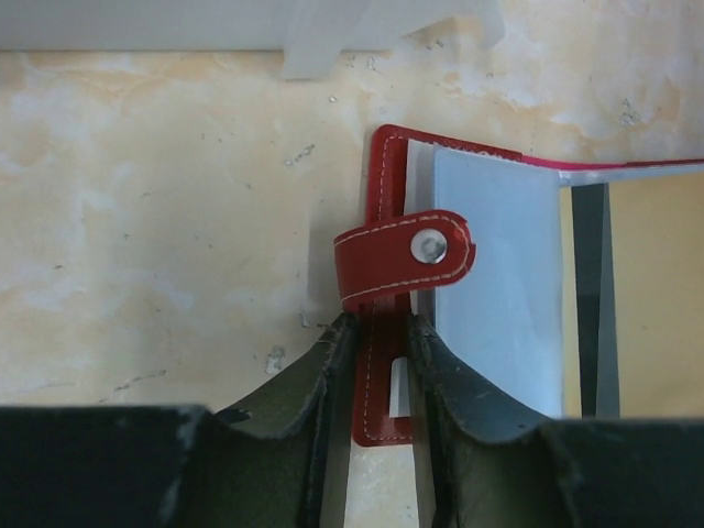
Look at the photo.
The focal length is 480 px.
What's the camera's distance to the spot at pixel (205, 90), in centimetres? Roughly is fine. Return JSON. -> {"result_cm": 14}
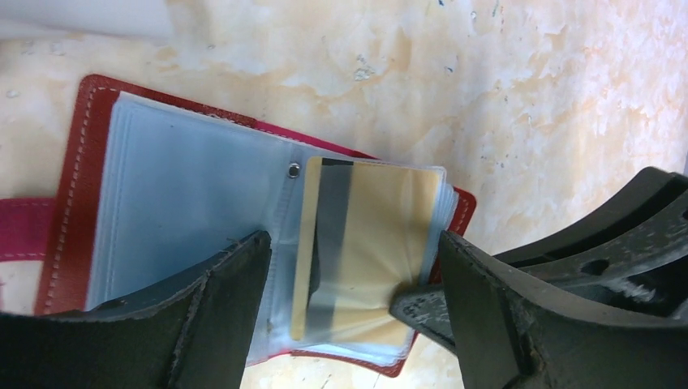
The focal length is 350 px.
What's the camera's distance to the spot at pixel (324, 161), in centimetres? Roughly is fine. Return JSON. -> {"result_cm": 15}
